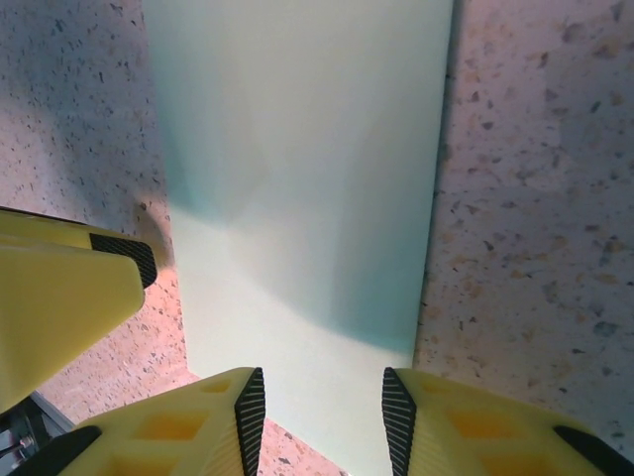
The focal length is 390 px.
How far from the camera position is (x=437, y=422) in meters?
0.06

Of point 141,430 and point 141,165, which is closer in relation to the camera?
point 141,430

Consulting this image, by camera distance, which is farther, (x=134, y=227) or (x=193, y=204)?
(x=134, y=227)

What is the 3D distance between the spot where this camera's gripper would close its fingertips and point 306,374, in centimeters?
3.2

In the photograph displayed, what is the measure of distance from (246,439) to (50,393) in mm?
319

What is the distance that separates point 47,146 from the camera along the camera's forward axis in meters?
0.18

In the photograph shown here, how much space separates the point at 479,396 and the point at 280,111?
0.08 metres

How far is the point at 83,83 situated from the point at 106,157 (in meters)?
0.03

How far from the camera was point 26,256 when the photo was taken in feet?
0.27

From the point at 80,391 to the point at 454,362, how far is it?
0.27 meters

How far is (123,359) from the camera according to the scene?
20.4cm

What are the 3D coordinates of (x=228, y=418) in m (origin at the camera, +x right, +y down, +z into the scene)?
(-0.015, 0.030, 0.065)

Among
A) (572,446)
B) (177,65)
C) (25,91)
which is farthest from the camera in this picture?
(25,91)

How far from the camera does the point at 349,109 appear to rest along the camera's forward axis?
88mm

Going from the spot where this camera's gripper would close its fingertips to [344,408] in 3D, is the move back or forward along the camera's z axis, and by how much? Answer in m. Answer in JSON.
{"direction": "forward", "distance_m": 0.025}

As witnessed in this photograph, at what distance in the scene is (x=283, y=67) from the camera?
0.10m

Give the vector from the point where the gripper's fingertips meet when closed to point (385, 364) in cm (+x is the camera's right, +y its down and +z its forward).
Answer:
(1.7, -0.2, 1.1)

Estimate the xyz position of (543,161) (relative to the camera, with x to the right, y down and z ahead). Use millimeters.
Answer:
(41, -15, 70)

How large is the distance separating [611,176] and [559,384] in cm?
4.3

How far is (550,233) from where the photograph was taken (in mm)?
72

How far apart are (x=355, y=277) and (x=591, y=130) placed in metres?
0.06

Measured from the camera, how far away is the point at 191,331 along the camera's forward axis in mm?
156

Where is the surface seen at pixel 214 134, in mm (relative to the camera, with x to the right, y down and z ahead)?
(-31, -32, 115)

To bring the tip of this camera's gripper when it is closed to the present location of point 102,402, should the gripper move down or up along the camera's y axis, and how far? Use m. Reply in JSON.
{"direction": "down", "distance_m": 0.066}

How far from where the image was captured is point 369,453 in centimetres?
11.8

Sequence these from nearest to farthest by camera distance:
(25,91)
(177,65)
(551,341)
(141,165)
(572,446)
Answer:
(572,446), (551,341), (177,65), (141,165), (25,91)

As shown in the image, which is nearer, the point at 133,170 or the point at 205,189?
the point at 205,189
